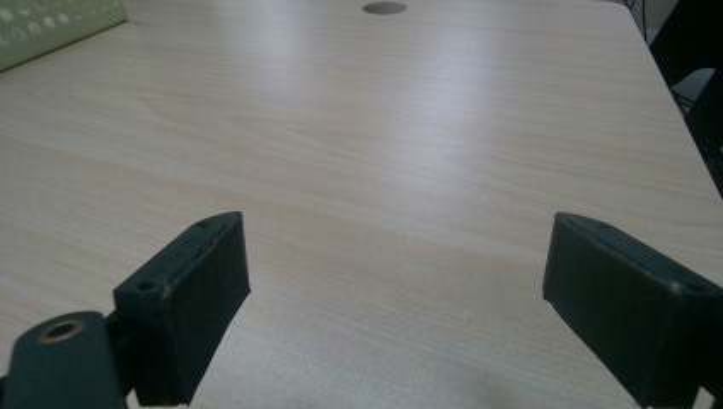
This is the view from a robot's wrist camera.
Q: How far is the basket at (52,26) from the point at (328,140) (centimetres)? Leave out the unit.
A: 32.1
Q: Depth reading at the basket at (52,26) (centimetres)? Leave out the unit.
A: 34.5
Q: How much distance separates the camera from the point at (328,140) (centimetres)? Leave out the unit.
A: 22.4
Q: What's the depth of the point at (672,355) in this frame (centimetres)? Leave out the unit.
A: 6.2
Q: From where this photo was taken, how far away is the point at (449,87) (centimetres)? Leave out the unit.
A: 26.9
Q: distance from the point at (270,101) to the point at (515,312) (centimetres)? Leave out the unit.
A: 20.9
